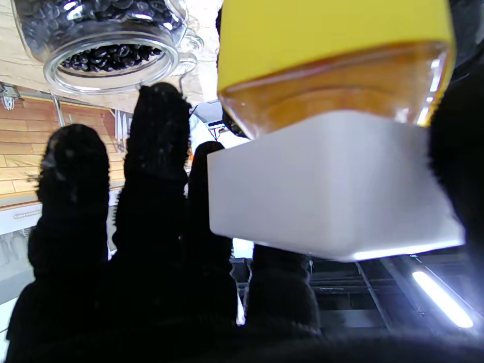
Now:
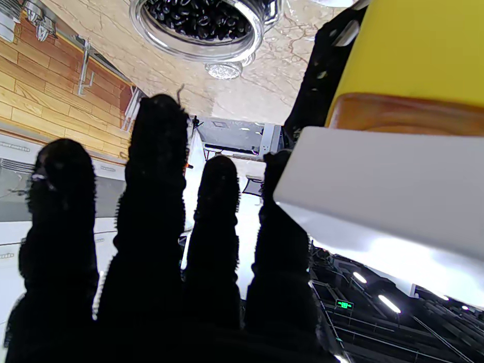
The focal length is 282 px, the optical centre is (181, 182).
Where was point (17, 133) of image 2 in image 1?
[26, 201]
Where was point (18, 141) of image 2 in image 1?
[30, 207]
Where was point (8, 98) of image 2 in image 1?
[4, 174]
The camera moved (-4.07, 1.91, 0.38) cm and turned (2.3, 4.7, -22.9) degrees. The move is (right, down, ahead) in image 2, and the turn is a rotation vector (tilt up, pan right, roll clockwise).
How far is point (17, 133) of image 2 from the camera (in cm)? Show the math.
In image 1: (26, 201)
Lens distortion: small
Corrected for the turn = (26, 201) rotated by (-2.3, -4.7, 22.9) degrees = (-2, 144)
Parallax in x = -2 − 17 = -19 px
Pixels from centre = -2 − 181 = -183 px
Depth = (focal length × move right − pixels from centre × move ahead) / parallax = (282 × (-4.07) − (-183) × 0.38) / (-19) = (-1147.74 − (-69.54)) / (-19) = -1078.2 / (-19) = 56.7 cm
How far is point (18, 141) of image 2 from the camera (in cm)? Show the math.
In image 1: (30, 207)
Lens distortion: small
Corrected for the turn = (30, 207) rotated by (-2.3, -4.7, 22.9) degrees = (-1, 151)
Parallax in x = -1 − 18 = -19 px
Pixels from centre = -1 − 181 = -182 px
Depth = (focal length × move right − pixels from centre × move ahead) / parallax = (282 × (-4.07) − (-182) × 0.38) / (-19) = (-1147.74 − (-69.16)) / (-19) = -1078.58 / (-19) = 56.8 cm
